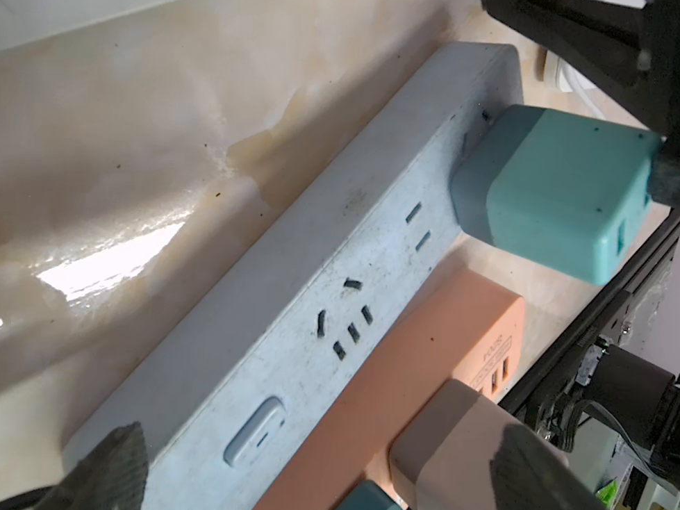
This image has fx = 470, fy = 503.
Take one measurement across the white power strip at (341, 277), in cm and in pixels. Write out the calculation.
Actual span ≈ 15.4 cm
Opposite edges: (145, 496), (519, 81)
Span in the image = √((519 - 145)² + (496 - 81)²) = 559 px
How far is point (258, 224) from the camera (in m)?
0.136
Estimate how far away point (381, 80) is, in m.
0.155
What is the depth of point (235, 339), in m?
0.113
